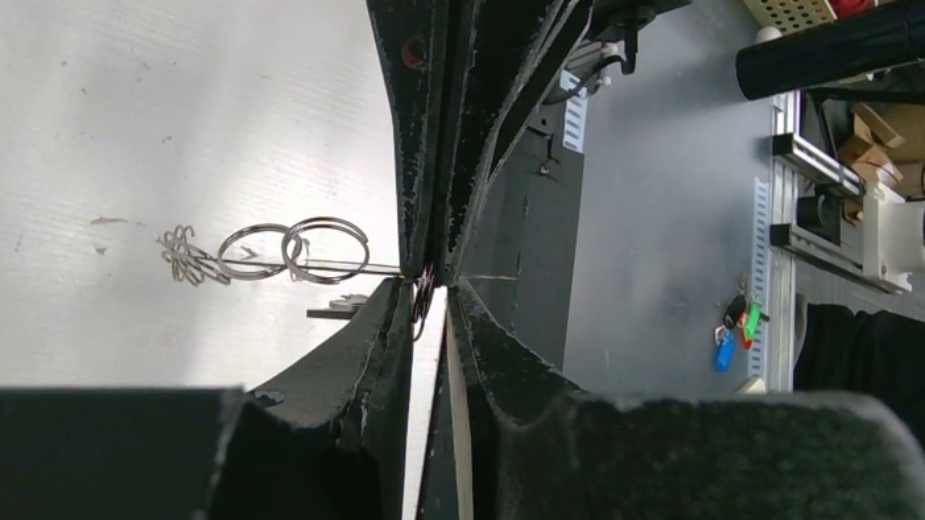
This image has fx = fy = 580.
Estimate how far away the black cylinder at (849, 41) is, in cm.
64.9
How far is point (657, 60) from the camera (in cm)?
62.3
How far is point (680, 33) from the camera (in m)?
0.653
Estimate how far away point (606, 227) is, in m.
0.549
